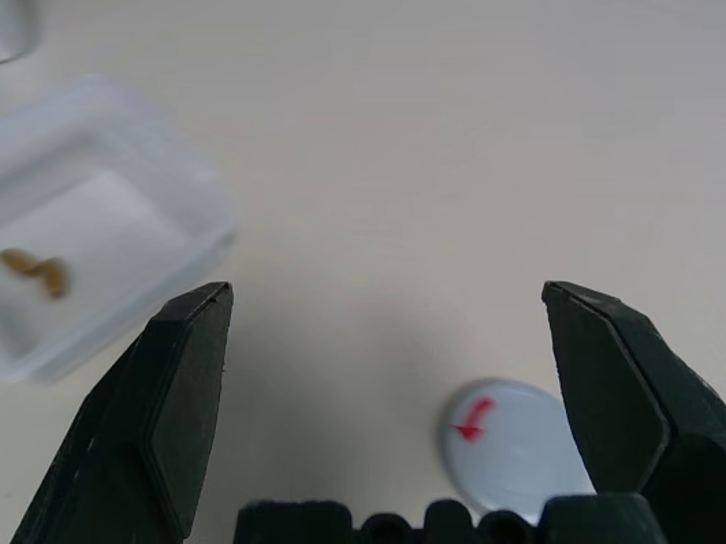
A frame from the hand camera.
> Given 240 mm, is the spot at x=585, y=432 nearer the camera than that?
yes
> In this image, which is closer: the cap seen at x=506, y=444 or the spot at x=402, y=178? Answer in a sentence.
Between the cap seen at x=506, y=444 and the spot at x=402, y=178, the one closer to the camera is the cap seen at x=506, y=444.
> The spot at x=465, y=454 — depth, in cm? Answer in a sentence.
Relative to the camera, the spot at x=465, y=454 sits at a depth of 19.2 cm.
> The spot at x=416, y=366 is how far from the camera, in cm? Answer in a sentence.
From the viewpoint of this photo, the spot at x=416, y=366 is 21.5 cm away.
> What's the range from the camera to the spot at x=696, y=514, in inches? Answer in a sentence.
The spot at x=696, y=514 has a depth from the camera of 3.0 in.
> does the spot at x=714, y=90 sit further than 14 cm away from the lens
yes
